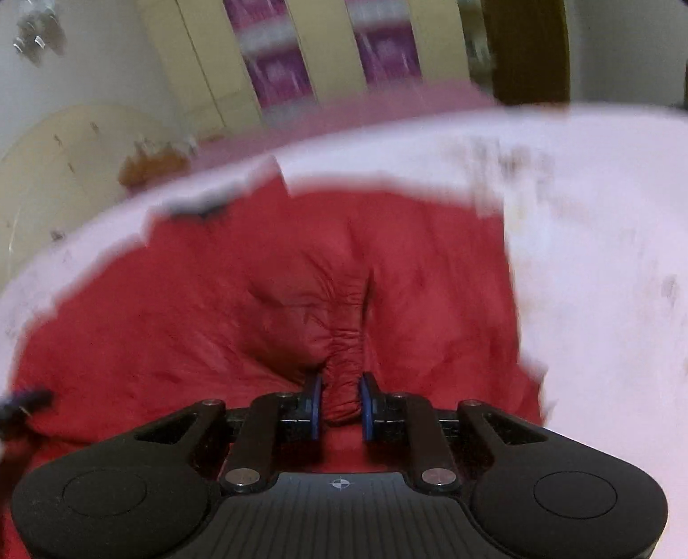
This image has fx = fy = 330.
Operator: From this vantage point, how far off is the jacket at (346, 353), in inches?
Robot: 5.5 inches
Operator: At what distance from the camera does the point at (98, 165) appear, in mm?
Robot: 1232 millimetres
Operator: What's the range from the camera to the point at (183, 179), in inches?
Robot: 58.6 inches
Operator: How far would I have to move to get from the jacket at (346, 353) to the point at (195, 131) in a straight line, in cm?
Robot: 253.8 centimetres
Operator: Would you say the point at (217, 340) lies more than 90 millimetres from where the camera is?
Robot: Yes
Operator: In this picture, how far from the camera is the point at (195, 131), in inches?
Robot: 83.6 inches
